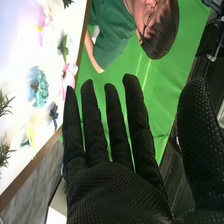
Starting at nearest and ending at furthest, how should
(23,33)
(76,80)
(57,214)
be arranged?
(23,33), (76,80), (57,214)

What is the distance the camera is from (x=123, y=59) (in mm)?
1340

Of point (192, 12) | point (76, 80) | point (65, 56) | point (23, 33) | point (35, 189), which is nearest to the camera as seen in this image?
point (23, 33)

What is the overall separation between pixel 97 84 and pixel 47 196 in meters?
1.81

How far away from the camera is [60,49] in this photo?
0.30 meters

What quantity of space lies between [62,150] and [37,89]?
265.3 centimetres

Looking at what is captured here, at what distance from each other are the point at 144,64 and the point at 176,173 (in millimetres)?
1596

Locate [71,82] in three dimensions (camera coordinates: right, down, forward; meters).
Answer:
(-0.130, -0.050, 0.352)

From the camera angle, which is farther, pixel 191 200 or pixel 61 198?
pixel 61 198

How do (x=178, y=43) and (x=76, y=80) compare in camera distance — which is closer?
(x=76, y=80)

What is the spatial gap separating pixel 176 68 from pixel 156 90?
10.53 inches

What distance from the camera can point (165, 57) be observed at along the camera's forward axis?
1324 millimetres

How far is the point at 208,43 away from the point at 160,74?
1.89 metres

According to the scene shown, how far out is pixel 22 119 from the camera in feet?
0.74

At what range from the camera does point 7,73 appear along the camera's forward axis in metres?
0.17

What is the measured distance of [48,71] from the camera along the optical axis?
27.6cm

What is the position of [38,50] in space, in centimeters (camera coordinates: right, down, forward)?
(-15.1, -6.9, 22.6)

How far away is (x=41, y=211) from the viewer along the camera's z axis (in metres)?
2.08

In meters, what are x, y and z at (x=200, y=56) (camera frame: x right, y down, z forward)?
(1.907, -0.672, 2.442)

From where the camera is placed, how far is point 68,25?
32.2 cm

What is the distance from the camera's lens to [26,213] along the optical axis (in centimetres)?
159.1

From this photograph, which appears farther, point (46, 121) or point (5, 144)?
point (46, 121)

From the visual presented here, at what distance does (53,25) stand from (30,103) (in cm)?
10.9
